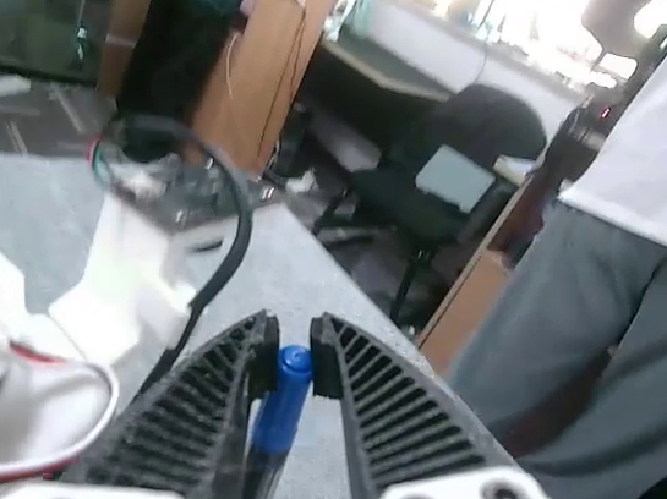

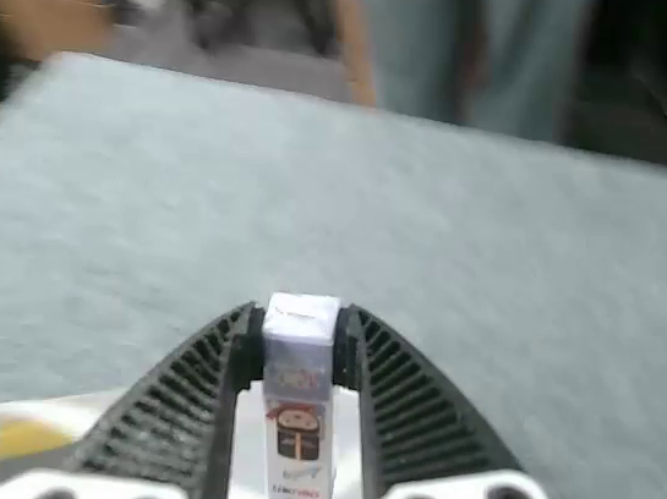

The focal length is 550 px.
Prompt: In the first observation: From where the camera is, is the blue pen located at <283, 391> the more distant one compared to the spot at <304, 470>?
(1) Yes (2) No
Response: 2

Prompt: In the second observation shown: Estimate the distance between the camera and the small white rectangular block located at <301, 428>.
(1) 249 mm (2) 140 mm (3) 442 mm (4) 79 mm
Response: 2

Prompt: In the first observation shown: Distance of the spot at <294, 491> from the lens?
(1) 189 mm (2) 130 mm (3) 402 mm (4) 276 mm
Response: 3

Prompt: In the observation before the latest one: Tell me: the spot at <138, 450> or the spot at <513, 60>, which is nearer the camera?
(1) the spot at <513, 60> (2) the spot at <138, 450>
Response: 2

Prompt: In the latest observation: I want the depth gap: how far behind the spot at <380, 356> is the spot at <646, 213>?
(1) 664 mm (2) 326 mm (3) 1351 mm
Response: 2

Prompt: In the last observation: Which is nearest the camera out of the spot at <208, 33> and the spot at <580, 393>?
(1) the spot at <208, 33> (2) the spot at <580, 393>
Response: 2

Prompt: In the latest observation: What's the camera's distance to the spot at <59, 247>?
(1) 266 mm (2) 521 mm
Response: 2

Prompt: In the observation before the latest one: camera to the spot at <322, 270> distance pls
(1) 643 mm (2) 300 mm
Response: 1

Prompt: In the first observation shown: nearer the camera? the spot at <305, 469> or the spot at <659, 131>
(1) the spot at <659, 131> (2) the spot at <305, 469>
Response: 2

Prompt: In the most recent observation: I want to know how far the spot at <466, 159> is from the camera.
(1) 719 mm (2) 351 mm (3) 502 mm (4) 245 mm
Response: 3

